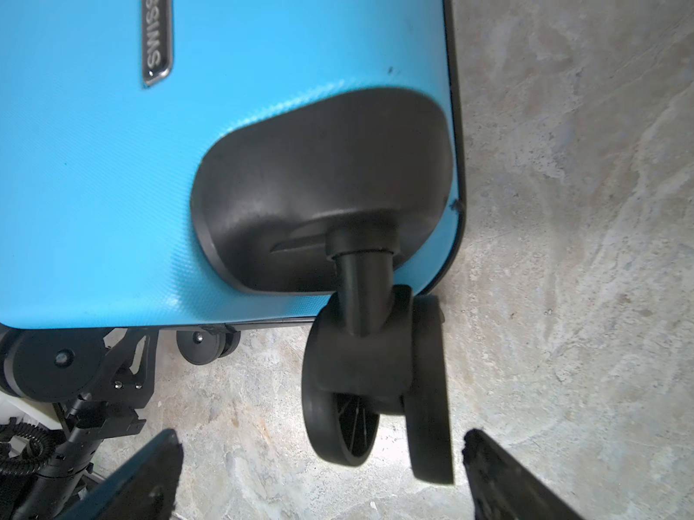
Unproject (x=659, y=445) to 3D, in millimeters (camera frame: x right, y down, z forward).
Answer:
(201, 113, 206)

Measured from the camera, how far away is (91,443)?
0.706 feet

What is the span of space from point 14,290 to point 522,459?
1.128 ft

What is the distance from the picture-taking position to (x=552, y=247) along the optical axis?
0.775 ft

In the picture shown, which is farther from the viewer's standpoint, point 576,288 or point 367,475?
point 367,475

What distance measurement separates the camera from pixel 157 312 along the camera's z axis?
0.323 ft

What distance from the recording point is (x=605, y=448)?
0.214 m

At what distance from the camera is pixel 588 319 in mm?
225

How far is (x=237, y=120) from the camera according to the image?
0.283 ft

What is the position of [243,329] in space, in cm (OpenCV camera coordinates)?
(-12.4, 7.9, 33.0)

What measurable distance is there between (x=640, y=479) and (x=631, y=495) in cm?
1.1

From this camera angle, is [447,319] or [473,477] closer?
[473,477]

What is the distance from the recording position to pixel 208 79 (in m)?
0.091

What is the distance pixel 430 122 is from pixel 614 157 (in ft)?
0.732

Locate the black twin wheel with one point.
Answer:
(365, 382)

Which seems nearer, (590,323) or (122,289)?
(122,289)

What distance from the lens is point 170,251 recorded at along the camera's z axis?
9.3 cm

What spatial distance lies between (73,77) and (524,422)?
1.101ft
